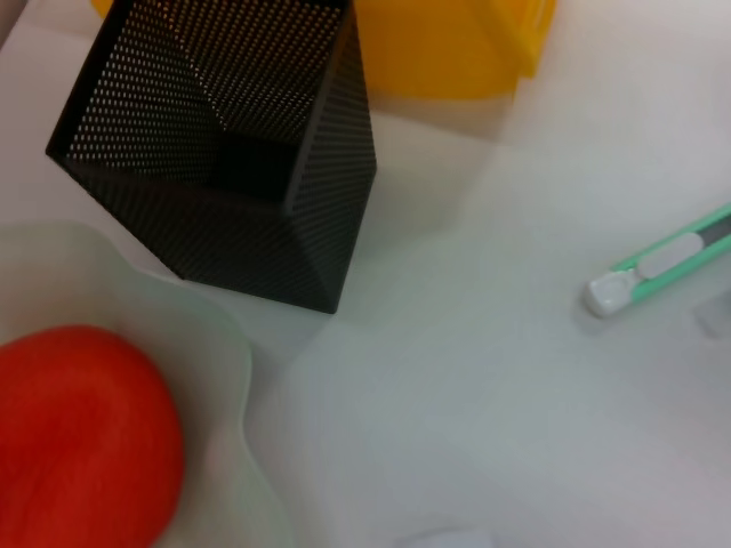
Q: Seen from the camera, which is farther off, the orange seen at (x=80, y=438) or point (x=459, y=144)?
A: point (x=459, y=144)
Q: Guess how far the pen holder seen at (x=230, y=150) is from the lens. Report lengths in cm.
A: 31.9 cm
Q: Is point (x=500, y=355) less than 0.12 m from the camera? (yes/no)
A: no
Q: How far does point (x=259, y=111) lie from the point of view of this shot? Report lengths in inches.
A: 11.7 in
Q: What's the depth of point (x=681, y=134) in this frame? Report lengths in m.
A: 0.306 m
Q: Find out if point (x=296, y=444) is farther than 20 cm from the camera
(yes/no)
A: yes
